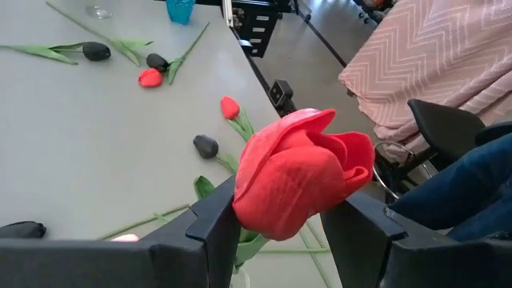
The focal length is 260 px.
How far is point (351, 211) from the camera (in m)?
0.078
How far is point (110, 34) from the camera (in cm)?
56.4
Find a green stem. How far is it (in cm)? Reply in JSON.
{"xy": [114, 233], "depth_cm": 33.8}
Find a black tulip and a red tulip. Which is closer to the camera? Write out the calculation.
Black tulip: pixel (206, 146), depth ~ 42.9 cm
Red tulip: pixel (305, 168), depth ~ 7.7 cm
Comparison: 7.7 < 42.9
Answer: red tulip
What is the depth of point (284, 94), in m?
0.543
